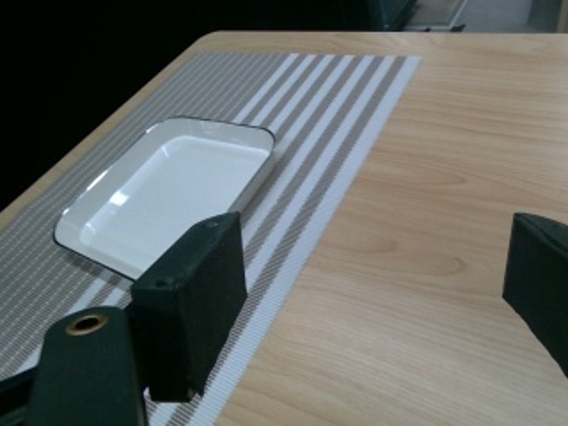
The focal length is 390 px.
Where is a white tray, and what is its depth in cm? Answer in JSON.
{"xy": [189, 174], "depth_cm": 33.3}
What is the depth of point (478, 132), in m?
0.280
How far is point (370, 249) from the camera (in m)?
0.240
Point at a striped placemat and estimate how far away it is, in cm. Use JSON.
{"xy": [322, 98], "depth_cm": 35.4}
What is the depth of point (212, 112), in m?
0.387
